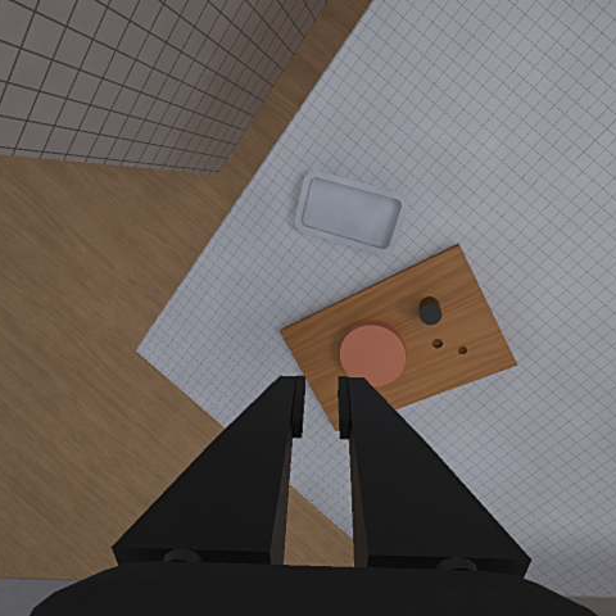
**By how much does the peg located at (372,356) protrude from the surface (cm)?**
1.4

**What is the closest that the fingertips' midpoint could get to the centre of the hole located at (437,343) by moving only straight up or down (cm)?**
7.9

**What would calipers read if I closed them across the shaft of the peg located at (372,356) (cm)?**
5.2

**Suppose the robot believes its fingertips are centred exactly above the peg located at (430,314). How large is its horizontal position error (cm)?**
5.1

